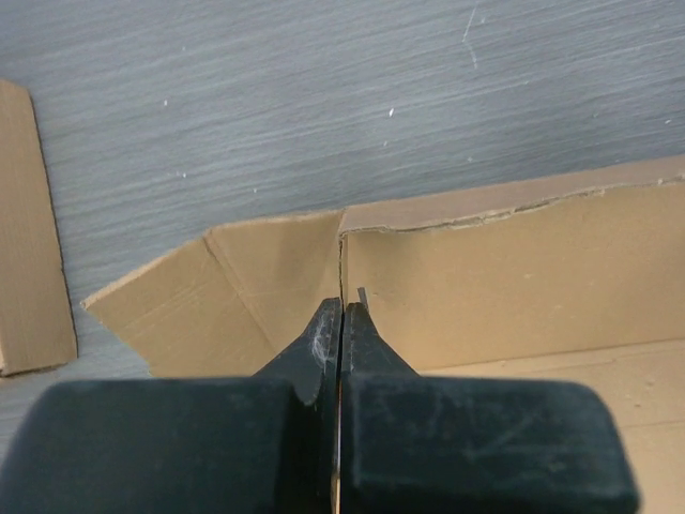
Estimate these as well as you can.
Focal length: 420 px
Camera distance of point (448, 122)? roughly 343 millimetres
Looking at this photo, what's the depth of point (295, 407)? roughly 42 millimetres
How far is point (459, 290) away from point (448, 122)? roughly 162 millimetres
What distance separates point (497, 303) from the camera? roughly 259 millimetres
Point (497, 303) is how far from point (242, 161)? roughly 235 millimetres
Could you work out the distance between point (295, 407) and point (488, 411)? roughly 19 millimetres
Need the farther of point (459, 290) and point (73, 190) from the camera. point (73, 190)
